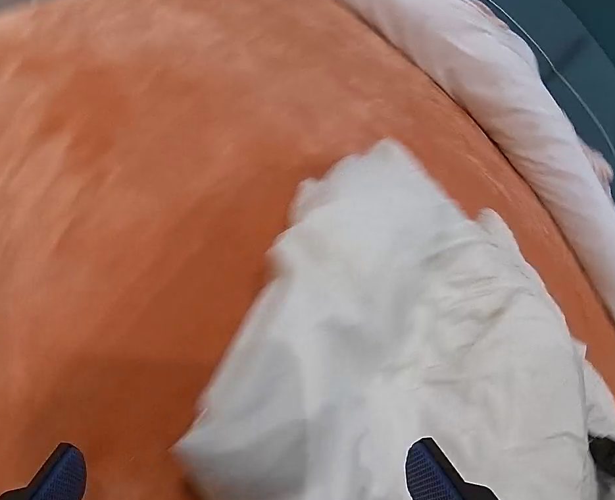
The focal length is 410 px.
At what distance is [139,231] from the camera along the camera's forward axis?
188mm

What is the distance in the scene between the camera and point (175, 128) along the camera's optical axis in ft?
0.822

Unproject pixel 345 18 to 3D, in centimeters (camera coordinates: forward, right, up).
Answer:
(77.6, 9.9, 50.4)

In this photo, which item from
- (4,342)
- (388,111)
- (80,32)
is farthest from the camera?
(388,111)

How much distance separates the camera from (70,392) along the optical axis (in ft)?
0.411

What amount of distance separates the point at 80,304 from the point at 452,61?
93.7 centimetres

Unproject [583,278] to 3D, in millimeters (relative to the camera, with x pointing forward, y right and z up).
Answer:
(833, 680, -27)

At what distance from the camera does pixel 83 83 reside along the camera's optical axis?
219 mm

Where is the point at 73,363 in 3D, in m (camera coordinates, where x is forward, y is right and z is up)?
(0.132, -0.089, -0.041)

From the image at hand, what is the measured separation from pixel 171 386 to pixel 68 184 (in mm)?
109

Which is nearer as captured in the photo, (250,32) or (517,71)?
(250,32)

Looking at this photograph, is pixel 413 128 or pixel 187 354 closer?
pixel 187 354

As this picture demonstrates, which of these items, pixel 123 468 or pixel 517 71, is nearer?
pixel 123 468

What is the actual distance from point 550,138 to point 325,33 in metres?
0.582

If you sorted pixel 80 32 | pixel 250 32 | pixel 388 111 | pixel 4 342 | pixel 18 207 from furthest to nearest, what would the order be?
pixel 388 111, pixel 250 32, pixel 80 32, pixel 18 207, pixel 4 342

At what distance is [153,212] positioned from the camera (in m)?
0.200

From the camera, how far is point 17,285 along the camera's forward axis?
0.433ft

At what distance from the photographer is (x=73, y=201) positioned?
0.170 meters

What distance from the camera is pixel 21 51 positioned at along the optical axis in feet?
0.675

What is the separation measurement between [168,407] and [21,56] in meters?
0.247

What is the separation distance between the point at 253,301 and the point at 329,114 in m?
0.260

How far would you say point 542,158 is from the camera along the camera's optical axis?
84.1 cm

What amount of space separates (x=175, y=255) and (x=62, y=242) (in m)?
0.057
